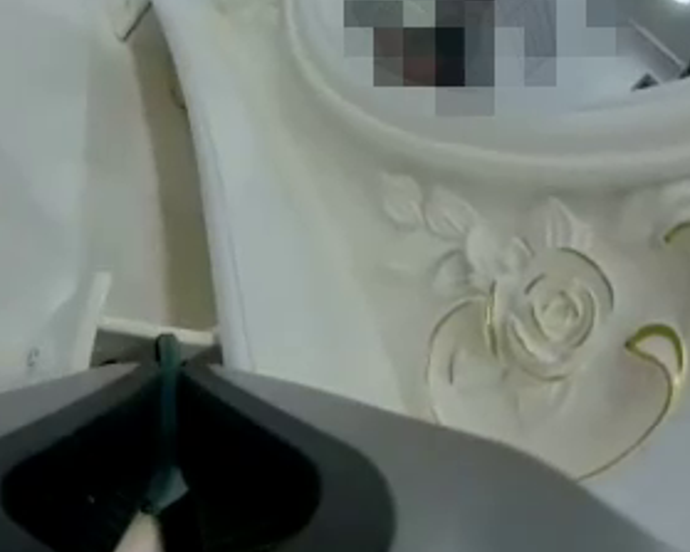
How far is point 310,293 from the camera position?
0.721 feet

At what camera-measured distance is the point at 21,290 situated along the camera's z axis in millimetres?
147

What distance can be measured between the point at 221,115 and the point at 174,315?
14.5cm

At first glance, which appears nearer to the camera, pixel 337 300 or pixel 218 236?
pixel 218 236

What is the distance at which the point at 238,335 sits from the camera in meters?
0.15

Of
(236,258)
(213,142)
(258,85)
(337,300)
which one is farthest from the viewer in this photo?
(258,85)

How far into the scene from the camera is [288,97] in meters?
0.33

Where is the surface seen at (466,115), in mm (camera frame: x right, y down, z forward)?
(84, -98, 241)

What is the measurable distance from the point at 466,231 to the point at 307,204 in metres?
0.12

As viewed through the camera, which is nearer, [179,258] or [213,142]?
[213,142]

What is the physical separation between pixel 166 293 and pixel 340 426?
19.2cm

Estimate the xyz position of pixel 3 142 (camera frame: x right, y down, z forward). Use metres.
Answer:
(-0.213, -0.078, 0.160)

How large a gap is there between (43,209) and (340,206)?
8.43 inches

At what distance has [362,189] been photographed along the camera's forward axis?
0.939 ft

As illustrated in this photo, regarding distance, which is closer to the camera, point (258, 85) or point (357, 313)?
point (357, 313)

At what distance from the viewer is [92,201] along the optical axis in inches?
8.31

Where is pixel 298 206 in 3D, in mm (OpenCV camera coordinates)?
(-32, -49, 268)

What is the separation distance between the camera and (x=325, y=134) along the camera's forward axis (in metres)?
0.30

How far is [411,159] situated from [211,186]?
14.2 centimetres

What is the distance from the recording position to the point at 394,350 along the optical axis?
0.26 metres

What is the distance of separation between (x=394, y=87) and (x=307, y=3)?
0.15 m

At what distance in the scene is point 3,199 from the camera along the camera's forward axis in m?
0.15

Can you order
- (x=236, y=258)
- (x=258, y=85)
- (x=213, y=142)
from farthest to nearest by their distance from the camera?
(x=258, y=85) → (x=213, y=142) → (x=236, y=258)
